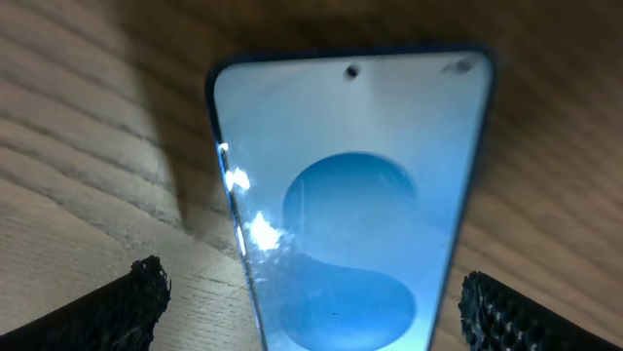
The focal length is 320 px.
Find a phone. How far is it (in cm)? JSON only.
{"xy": [347, 126], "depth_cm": 9.0}
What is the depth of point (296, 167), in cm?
9.6
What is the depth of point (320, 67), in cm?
8.2
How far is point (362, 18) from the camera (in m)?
0.083
